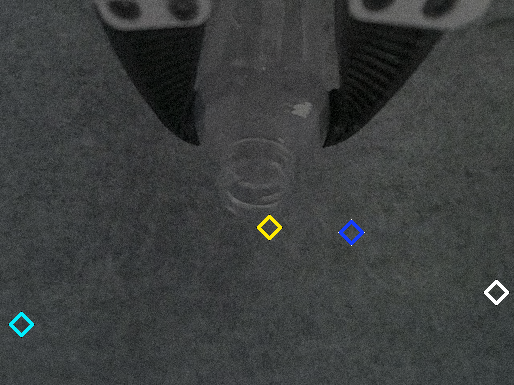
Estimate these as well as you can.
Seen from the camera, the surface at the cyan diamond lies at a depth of 8.4 inches.
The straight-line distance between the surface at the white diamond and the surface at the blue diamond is 3.6 inches.
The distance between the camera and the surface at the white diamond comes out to 8.4 inches.
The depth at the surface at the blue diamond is 8.4 inches.
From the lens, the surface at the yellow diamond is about 8.4 inches away.
